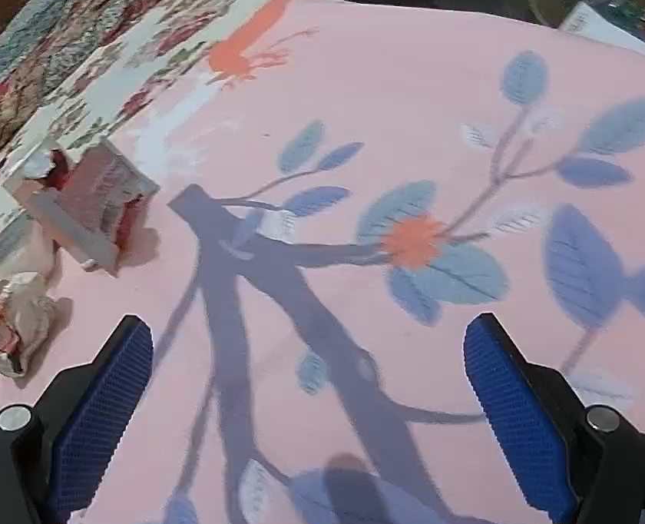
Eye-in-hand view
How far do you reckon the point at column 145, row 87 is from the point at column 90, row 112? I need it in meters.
0.188

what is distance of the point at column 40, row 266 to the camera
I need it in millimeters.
319

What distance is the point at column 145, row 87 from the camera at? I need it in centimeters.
74.8

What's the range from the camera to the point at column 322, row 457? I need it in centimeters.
15.8

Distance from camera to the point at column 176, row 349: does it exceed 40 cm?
No.

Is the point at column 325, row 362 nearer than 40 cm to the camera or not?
Yes.

